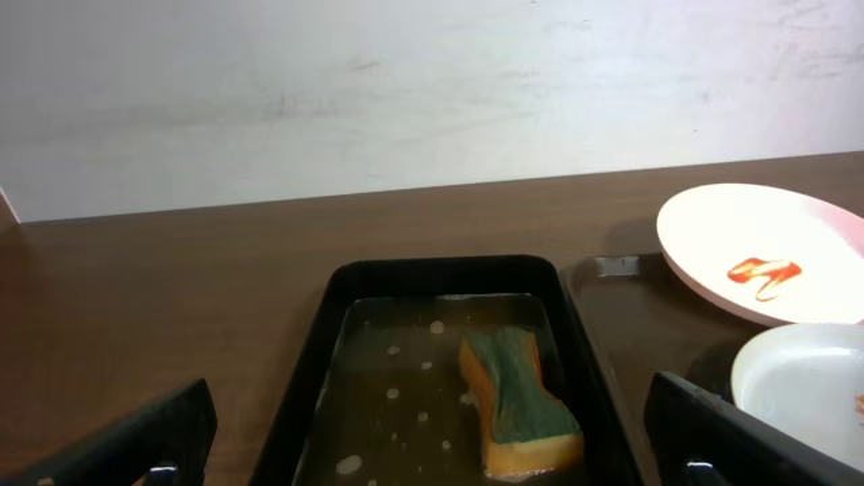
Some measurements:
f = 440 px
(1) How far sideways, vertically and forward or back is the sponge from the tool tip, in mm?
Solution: 55 to the right, 128 down, 106 forward
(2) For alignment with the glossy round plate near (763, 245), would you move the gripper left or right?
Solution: right
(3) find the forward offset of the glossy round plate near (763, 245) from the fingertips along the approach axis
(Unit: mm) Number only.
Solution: 295
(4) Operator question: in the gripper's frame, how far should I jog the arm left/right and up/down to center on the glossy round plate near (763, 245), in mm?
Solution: 309 to the right, 108 down
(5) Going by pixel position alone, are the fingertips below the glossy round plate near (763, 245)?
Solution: yes
